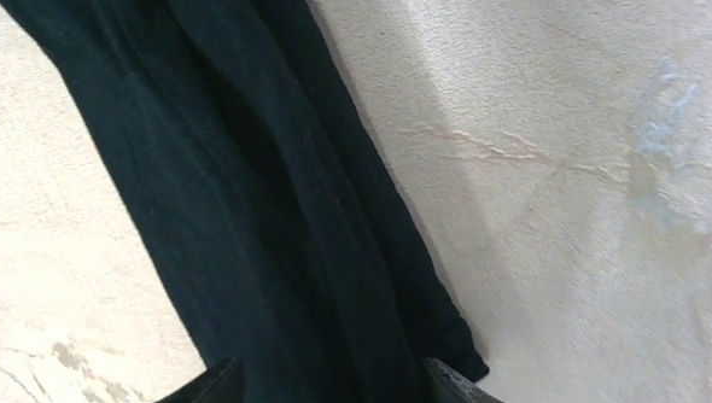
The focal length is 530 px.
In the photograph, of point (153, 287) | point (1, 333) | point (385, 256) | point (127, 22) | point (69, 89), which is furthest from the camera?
point (1, 333)

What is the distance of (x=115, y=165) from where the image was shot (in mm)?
183

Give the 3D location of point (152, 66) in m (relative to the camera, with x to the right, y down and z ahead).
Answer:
(-0.053, -0.035, 0.136)

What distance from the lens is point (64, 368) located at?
9.49 inches

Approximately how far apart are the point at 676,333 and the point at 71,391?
257 millimetres

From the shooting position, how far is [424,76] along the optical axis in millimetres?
152

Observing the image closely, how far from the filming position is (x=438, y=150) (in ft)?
0.52

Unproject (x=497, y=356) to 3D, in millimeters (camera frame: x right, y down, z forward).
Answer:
(46, 51, 170)

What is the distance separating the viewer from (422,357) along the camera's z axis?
15.5cm

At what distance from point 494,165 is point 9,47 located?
181 millimetres

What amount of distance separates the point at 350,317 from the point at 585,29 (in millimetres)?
95

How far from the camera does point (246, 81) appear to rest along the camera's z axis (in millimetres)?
138

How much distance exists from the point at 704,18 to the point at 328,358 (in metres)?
0.13

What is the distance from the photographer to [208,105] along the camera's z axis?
139mm

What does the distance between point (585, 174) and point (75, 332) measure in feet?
0.72

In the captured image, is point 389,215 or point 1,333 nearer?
point 389,215

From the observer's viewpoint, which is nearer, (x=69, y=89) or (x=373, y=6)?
(x=373, y=6)

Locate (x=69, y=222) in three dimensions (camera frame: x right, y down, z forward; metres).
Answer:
(-0.119, 0.009, 0.211)

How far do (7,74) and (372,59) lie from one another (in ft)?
0.47

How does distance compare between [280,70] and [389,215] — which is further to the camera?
[389,215]

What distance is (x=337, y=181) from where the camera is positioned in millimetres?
139

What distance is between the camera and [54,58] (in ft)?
0.57

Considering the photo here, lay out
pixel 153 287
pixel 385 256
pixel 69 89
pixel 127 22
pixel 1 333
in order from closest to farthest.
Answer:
pixel 127 22
pixel 385 256
pixel 69 89
pixel 153 287
pixel 1 333
